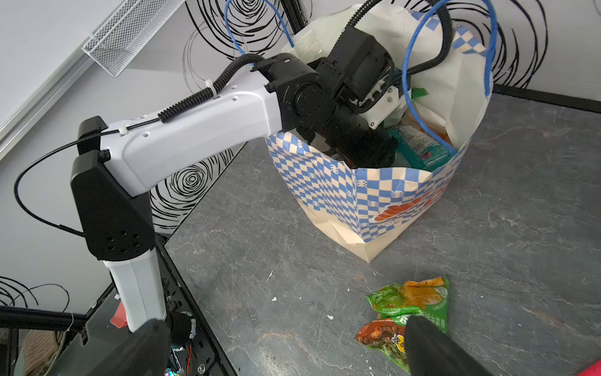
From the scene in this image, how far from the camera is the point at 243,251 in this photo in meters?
0.58

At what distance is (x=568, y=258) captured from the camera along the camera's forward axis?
14.57 inches

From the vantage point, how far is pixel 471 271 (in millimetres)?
404

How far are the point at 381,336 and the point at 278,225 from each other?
0.950ft

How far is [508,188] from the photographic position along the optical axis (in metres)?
0.43

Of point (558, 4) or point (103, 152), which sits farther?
point (558, 4)

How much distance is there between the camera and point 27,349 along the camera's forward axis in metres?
0.68

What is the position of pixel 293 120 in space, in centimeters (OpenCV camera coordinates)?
(-0.9, -7.3, 29.4)

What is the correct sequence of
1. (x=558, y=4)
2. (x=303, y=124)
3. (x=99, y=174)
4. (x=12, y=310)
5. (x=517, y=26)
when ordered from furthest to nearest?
1. (x=12, y=310)
2. (x=517, y=26)
3. (x=558, y=4)
4. (x=303, y=124)
5. (x=99, y=174)

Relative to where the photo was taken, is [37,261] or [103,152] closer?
[103,152]

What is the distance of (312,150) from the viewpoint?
29.6cm

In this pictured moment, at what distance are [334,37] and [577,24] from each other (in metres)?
0.37

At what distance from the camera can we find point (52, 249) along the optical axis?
57.0cm

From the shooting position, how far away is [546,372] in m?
0.33

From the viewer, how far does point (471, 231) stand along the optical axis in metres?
0.43

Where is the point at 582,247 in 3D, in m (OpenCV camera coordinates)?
(0.382, 0.075, 0.370)

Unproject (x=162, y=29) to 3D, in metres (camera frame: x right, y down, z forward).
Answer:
(-0.318, -0.339, 0.555)

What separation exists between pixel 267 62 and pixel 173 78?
0.44m

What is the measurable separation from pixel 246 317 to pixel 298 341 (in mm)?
121

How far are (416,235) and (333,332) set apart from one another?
0.699 feet

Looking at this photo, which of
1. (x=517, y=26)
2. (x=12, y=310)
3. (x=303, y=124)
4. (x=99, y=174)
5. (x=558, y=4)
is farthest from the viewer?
(x=12, y=310)

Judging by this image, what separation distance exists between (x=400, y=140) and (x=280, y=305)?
0.36m
